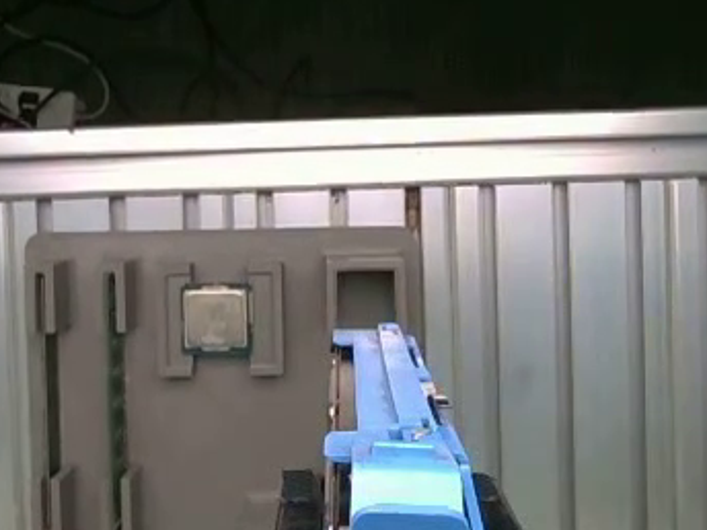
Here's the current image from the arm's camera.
1. How far are the surface at (652, 210) and the surface at (414, 385) from each other?
approx 29.8 centimeters
2. In terms of distance to the camera, which is greater: the surface at (414, 385) or the surface at (220, 516)?
The surface at (220, 516), I'd say.
3. Need depth of the surface at (652, 210) from the camera.
Maybe 44.0 centimeters.
4. Quick check: how far is the surface at (547, 296) from the surface at (220, 516)?
21.2 centimeters or so.
5. please estimate depth for the surface at (475, 25)
It's roughly 125.0 centimeters from the lens.
6. From the camera, how far is the surface at (253, 461)?
About 44.3 centimeters.
7. Say the depth of the surface at (547, 296).
44.5 centimeters or so.
